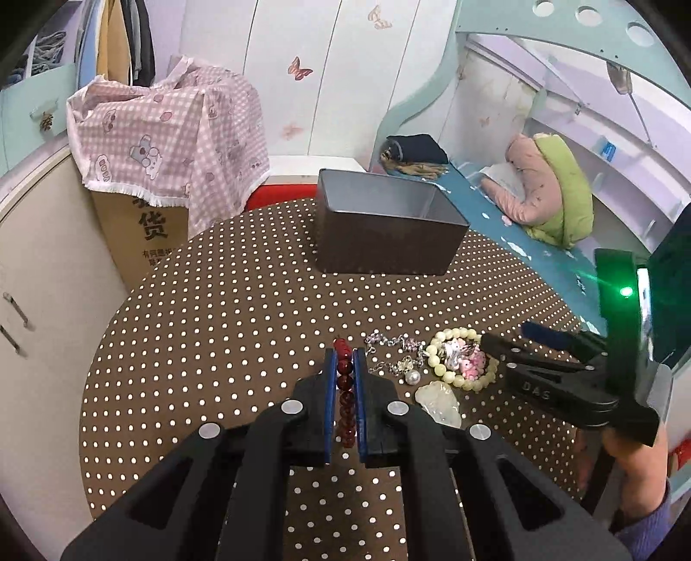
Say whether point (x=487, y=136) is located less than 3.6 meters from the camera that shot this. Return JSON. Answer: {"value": true}
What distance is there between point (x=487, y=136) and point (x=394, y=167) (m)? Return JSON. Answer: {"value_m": 0.880}
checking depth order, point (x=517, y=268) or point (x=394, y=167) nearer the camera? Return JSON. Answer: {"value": "point (x=517, y=268)"}
